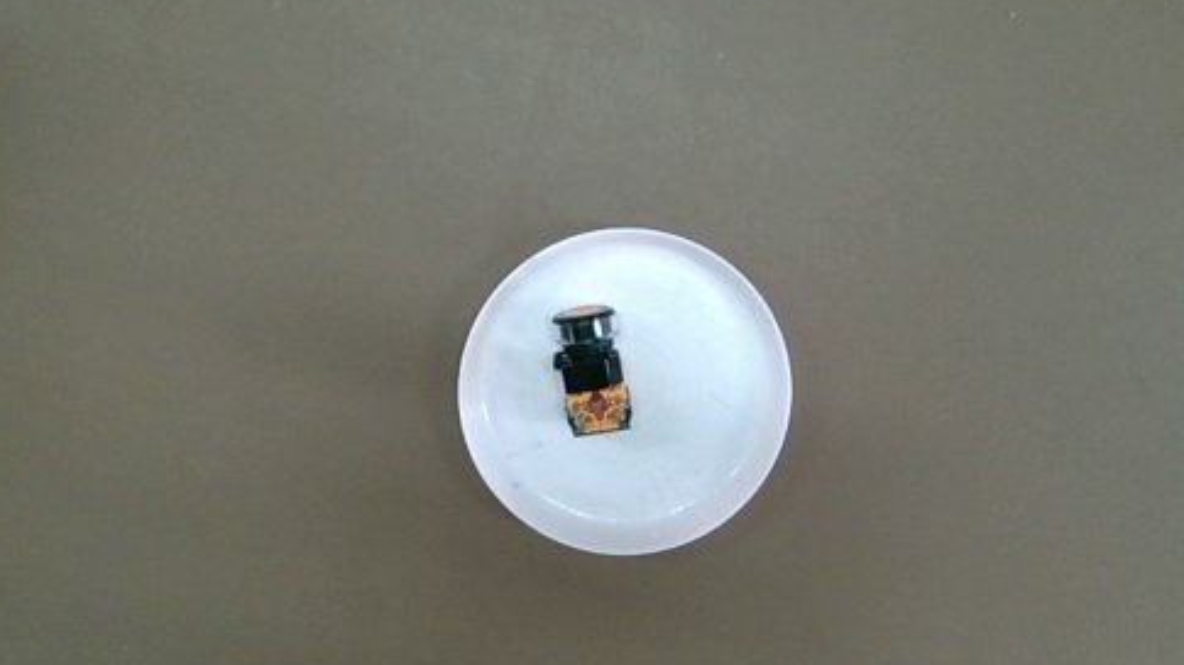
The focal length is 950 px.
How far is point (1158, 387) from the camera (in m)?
0.541
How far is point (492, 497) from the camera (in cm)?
55.2
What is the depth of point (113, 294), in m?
0.531
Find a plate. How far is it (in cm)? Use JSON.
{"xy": [705, 360], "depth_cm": 53.4}
